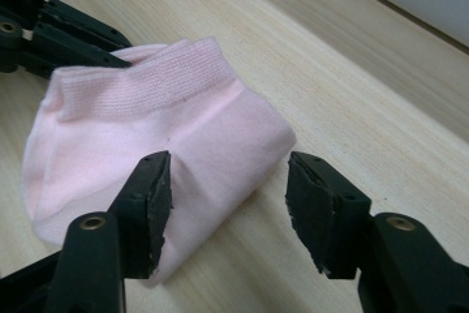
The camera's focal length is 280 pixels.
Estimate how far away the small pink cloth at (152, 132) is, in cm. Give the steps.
Real size ≈ 8.8 cm
Edges: (46, 239), (224, 60)
Apparent size = √((224 − 46)² + (239 − 60)²) = 252 px
Depth = focal length × real size / apparent size = 280 × 8.8 / 252 = 9.8 cm
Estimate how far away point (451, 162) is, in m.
0.125
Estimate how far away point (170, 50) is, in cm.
10.7
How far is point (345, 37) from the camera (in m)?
0.152
